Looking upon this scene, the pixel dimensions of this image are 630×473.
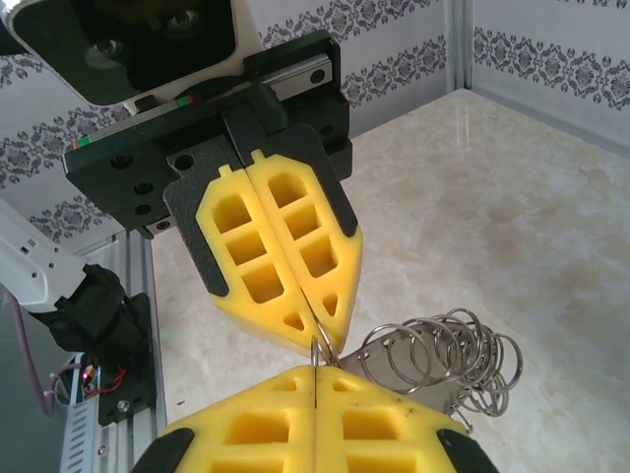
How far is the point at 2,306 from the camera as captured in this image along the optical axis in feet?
2.149

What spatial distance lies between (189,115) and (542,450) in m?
0.385

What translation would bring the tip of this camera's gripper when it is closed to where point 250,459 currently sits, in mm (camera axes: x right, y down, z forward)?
(-10, -2, -35)

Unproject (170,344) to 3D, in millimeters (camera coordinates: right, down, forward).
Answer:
(-198, 142, 529)

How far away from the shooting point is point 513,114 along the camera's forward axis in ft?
2.288

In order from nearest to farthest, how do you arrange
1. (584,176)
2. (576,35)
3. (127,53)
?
(127,53) → (584,176) → (576,35)

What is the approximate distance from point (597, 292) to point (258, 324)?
447 mm

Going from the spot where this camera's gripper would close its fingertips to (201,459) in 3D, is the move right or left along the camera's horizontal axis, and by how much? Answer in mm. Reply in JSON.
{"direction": "left", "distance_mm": 17}

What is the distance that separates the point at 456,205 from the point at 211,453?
56.7 centimetres

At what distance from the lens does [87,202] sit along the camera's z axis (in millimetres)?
712

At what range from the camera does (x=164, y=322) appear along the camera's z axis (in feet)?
1.840

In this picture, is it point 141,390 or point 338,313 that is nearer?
point 338,313

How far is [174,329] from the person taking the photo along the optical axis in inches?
21.52

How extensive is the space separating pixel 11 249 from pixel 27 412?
27.6cm

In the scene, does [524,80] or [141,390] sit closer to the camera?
[141,390]

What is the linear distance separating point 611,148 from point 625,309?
0.312m

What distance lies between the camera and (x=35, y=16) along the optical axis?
0.079m

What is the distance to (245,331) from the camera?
0.129 m

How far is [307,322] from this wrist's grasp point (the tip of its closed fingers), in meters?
0.024

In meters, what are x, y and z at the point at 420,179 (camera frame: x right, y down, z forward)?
(0.174, -0.100, 0.638)

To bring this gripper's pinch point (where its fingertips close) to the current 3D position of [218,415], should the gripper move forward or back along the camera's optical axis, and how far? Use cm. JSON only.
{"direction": "back", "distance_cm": 2.5}

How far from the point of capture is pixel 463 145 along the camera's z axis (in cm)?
67.5

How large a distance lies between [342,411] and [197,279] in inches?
22.50

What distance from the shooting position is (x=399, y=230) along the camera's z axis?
0.569 meters

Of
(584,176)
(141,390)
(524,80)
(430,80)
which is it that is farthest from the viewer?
(430,80)

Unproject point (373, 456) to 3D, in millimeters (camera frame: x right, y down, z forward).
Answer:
(9, 32, 58)

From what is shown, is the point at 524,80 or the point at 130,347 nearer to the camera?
the point at 130,347
